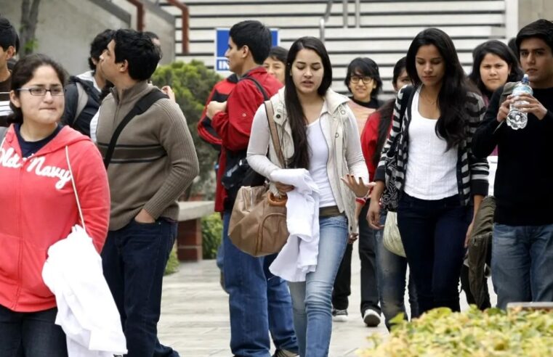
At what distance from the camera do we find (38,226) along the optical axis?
11000 mm

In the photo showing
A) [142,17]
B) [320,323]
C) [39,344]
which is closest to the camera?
[39,344]

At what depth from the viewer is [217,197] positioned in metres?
16.5

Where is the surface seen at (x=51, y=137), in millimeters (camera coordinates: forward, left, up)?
(11375, 962, 176)

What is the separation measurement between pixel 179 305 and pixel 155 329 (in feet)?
31.1

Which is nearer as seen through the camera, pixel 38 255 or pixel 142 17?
pixel 38 255

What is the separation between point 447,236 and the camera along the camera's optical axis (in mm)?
13711

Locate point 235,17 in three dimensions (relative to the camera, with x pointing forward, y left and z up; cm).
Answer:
(4653, 73, 282)

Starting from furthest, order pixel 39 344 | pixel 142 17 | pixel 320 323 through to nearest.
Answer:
1. pixel 142 17
2. pixel 320 323
3. pixel 39 344

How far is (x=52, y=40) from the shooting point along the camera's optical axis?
111 feet

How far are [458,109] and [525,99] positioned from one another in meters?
1.98

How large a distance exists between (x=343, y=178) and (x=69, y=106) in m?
2.39

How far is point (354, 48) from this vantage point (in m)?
44.7

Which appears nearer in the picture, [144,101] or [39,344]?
[39,344]

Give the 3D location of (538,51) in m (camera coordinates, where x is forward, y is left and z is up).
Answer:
(12.53, -1.24, 0.60)

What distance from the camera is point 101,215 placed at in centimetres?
1126

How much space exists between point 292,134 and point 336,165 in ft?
0.94

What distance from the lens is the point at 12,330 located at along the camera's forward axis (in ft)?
36.1

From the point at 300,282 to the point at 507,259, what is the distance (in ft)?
6.15

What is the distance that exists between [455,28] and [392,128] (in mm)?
29950

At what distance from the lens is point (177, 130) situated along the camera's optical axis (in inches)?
546

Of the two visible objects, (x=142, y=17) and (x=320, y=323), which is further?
(x=142, y=17)

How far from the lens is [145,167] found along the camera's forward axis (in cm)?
1391
